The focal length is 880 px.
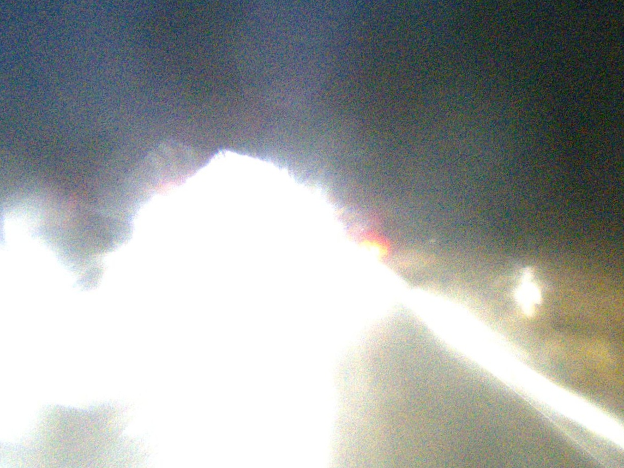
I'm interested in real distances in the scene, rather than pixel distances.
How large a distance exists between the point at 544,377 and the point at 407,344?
9.77 ft

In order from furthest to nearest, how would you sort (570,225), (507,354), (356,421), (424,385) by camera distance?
(570,225) → (507,354) → (424,385) → (356,421)

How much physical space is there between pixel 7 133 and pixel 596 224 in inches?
1081

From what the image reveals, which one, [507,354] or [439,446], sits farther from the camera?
[507,354]

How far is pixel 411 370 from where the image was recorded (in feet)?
32.0

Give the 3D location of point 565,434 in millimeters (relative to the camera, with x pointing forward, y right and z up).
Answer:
(6945, 2025, -1526)

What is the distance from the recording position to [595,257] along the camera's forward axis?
54.6ft

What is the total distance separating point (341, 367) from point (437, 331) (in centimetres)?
477

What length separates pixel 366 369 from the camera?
10.1 m

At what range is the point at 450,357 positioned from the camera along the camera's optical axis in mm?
11268

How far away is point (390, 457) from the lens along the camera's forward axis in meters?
6.35

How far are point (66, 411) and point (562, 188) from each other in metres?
18.2

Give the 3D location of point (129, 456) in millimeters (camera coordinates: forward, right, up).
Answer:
(6287, -1290, -1498)

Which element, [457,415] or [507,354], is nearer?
[457,415]

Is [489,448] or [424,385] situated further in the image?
[424,385]

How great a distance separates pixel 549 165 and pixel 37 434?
2336 cm

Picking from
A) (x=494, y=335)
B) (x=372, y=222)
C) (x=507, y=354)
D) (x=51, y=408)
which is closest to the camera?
(x=51, y=408)

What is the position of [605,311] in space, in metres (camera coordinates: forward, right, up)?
(12.20, 4.13, -1.04)

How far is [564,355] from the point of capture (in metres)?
9.50

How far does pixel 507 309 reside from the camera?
12517 mm

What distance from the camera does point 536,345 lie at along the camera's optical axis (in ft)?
34.7

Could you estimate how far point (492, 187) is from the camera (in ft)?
140

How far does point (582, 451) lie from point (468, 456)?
0.96m
